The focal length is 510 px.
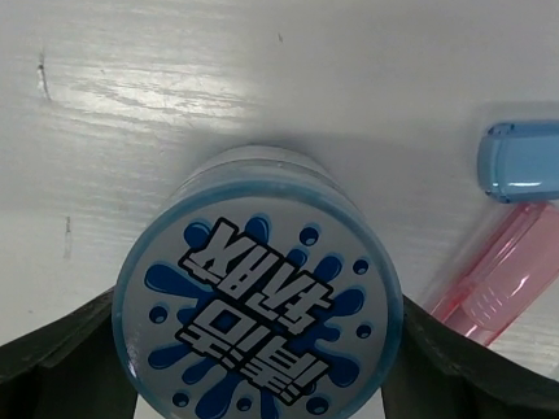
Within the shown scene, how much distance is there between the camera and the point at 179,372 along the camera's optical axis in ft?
0.367

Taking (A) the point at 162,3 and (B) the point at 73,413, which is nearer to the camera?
(B) the point at 73,413

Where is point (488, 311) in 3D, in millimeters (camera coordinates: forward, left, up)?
(183, -76, -37)

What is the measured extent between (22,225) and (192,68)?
0.277 ft

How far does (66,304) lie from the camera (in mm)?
193

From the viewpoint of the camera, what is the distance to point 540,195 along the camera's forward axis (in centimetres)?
17.3

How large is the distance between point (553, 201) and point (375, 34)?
8.9 cm

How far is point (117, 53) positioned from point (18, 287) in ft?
0.311

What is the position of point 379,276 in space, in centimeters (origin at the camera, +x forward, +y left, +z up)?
(10.7, -2.1, -1.4)

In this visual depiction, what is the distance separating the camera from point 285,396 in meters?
0.114

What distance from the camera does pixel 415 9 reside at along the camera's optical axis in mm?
169

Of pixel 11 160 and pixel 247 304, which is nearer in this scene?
pixel 247 304

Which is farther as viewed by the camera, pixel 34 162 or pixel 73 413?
pixel 34 162

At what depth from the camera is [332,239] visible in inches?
4.09

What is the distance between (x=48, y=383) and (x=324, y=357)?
57 mm

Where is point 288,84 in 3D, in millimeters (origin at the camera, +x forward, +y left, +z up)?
(174, -3, 42)

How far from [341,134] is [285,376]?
0.306 ft

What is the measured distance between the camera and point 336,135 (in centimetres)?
17.8

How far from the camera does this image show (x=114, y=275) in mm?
190

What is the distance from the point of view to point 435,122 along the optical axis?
0.177 meters
